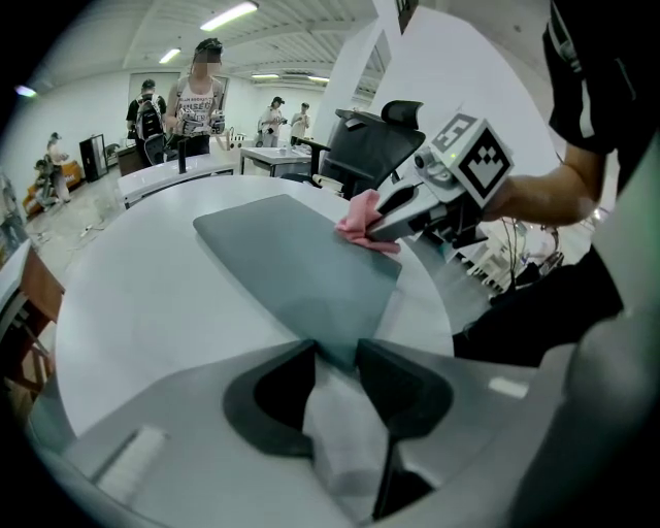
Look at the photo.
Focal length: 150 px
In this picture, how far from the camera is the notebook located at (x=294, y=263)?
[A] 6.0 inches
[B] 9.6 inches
[A]

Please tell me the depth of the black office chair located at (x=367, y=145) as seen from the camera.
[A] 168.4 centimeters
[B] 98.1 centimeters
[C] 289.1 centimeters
[B]

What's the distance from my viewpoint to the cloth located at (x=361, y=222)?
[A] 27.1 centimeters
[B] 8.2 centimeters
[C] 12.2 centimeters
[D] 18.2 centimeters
[D]

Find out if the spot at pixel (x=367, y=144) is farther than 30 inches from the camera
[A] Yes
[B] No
[A]

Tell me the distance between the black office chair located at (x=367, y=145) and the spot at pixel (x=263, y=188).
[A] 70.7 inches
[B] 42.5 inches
[B]

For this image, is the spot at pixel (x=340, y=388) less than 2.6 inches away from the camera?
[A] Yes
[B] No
[B]

